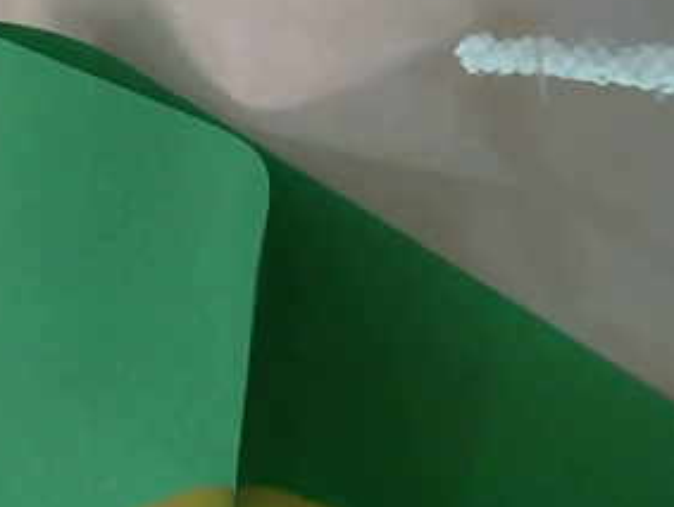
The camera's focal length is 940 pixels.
the point at <196, 48> depth value (mm): 105
Euclidean the point at <534, 351>–the point at <601, 270> (mm): 10
distance camera to the point at <465, 393> (mm): 90
the point at <534, 351> vs the point at <113, 98> farther: point at <113, 98>
